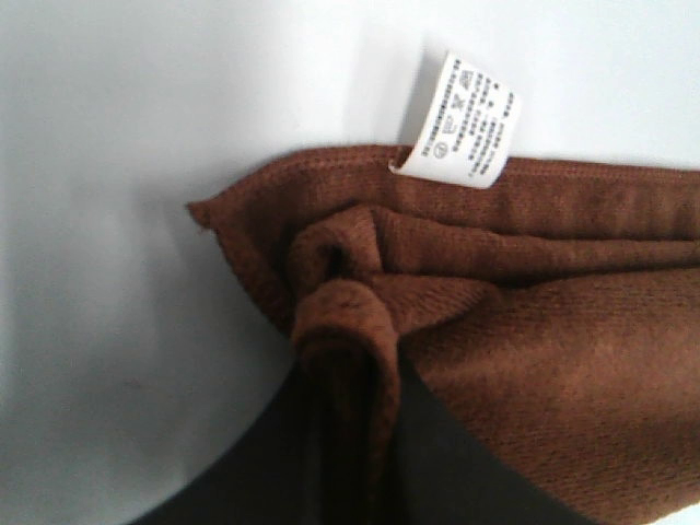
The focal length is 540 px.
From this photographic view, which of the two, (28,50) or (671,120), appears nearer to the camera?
(28,50)

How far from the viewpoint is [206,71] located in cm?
11.1

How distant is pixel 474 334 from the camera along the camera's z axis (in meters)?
0.131

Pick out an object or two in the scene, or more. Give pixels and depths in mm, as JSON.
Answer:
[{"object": "towel", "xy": [525, 329], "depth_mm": 136}, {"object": "tag", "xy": [456, 116], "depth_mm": 121}]

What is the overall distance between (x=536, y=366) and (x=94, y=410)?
0.103 metres

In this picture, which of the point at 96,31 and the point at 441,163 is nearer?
the point at 96,31

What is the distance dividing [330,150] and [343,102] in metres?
0.012

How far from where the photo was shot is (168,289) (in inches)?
4.47

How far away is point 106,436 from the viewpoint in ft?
0.359

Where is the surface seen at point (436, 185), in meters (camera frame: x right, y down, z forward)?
(0.022, -0.013, 0.134)

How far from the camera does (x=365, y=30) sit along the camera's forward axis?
0.412ft

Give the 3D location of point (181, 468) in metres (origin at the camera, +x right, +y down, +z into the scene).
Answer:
(-0.036, 0.049, 0.117)

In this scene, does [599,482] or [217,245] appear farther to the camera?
[599,482]

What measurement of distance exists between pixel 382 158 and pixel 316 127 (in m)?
0.017

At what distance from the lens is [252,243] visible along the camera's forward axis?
115 millimetres

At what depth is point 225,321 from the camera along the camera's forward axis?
4.70 inches

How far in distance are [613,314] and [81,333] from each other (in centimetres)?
13.2

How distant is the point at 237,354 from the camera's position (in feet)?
0.398
